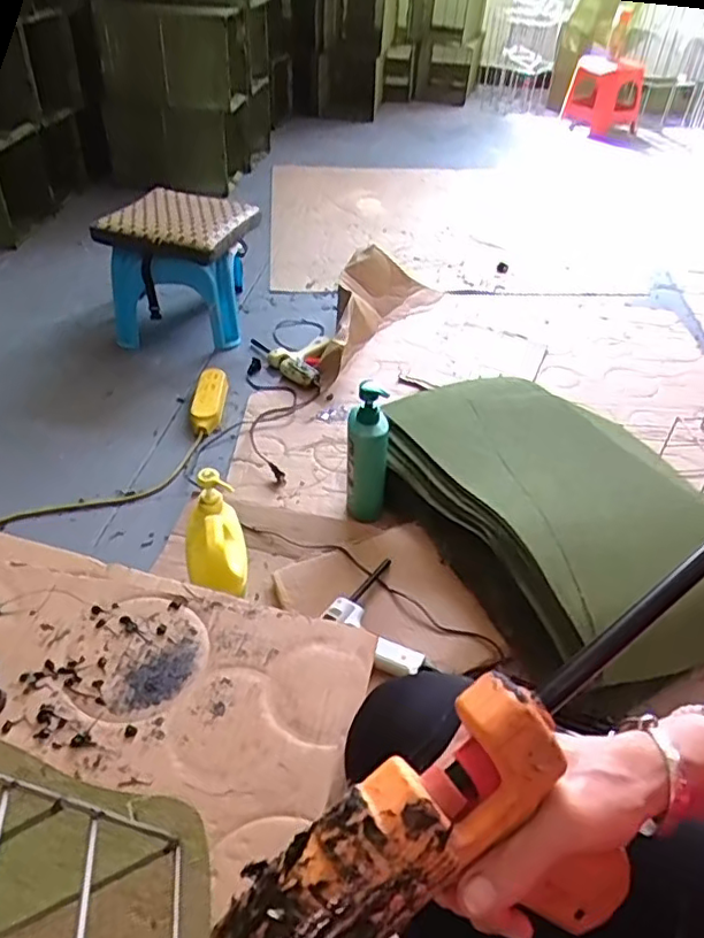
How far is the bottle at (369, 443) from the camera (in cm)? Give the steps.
Endpoints: (368, 382), (367, 522)
Actual span ~ 23.2 cm
Span in pixels = sqrt((368 - 367)**2 + (522 - 382)**2) = 140 px
Focal length ~ 670 px
Depth = focal length * actual span / span in pixels = 670 * 23.2 / 140 = 111.0 cm
